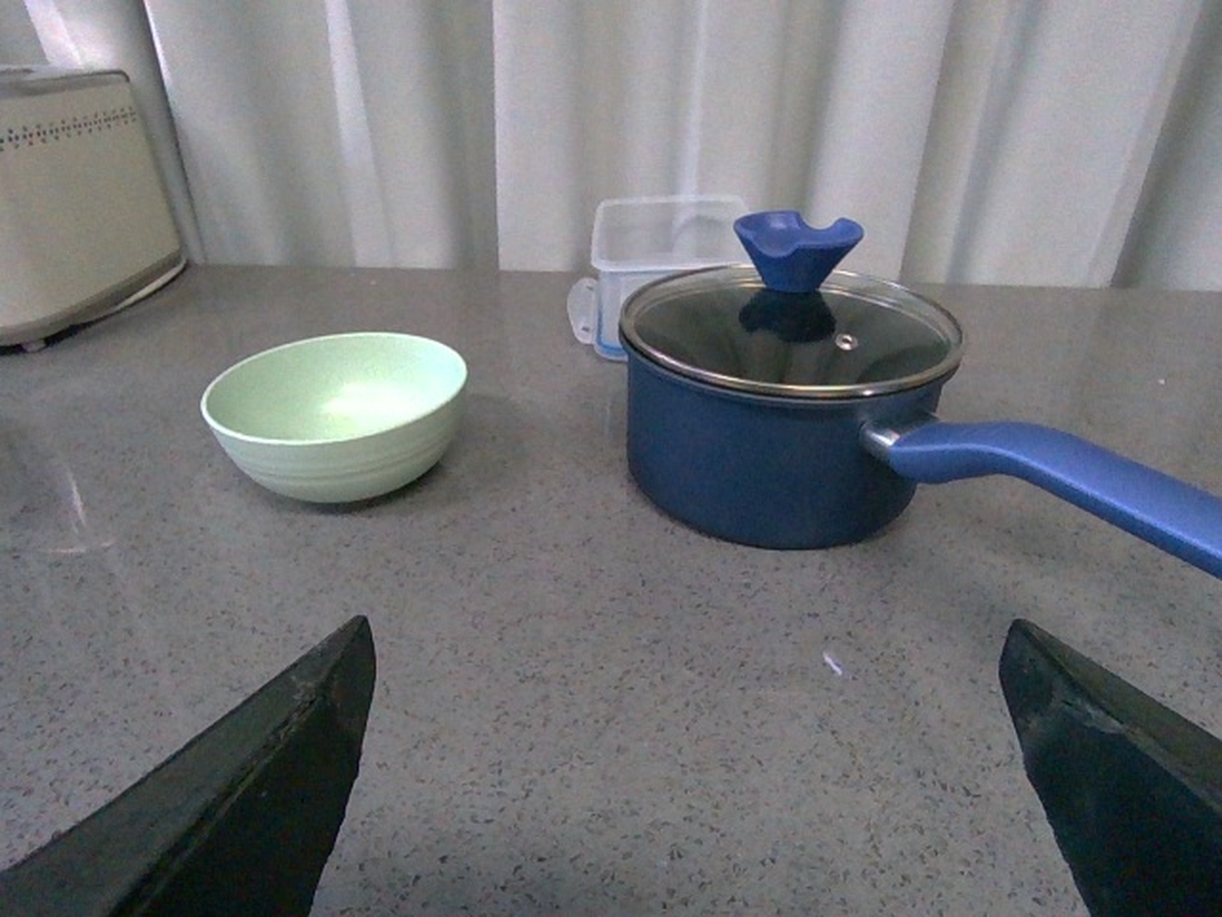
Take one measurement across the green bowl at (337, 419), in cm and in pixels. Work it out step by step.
Physical span ≈ 12.2 cm
Edges: (205, 417), (461, 417)
Span in the image = 461 − 205 = 256 px
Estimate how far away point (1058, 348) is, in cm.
58.6
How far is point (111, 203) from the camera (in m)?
0.633
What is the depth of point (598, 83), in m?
0.663
